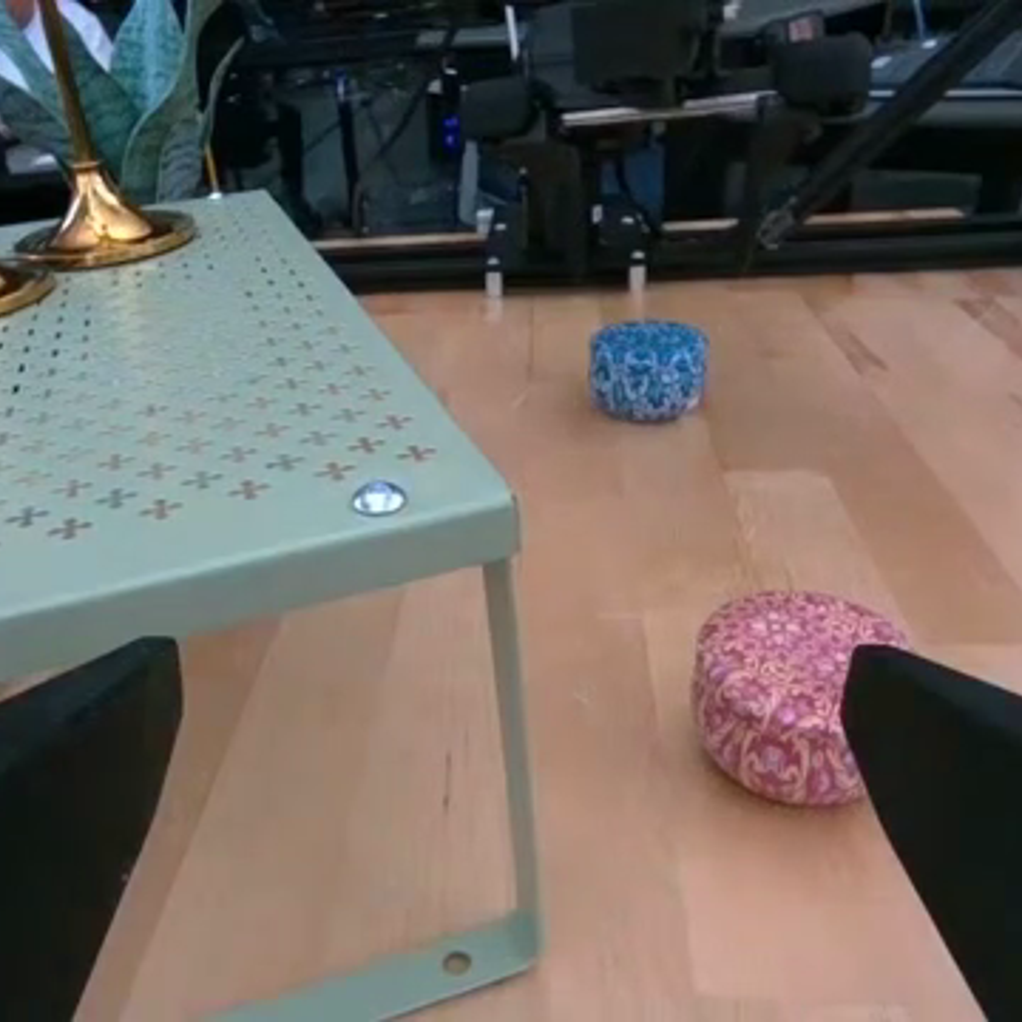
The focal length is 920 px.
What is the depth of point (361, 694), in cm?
33.2
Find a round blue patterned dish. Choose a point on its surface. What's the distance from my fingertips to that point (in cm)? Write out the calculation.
Where the fingertips would meet: at (507, 681), depth ≈ 11.0 cm
Round blue patterned dish: at (651, 350), depth ≈ 48.7 cm
Forward = object depth - fingertip depth = 48.7 - 11.0 = 37.7 cm
Right of the fingertips ≈ 11.1 cm
Down from the fingertips ≈ -10.9 cm
Distance = √(forward² + right² + down²) = √(37.7² + 11.1² + (-10.9)²) = 40.8 cm
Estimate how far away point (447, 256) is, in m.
0.77
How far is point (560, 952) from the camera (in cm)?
23.8
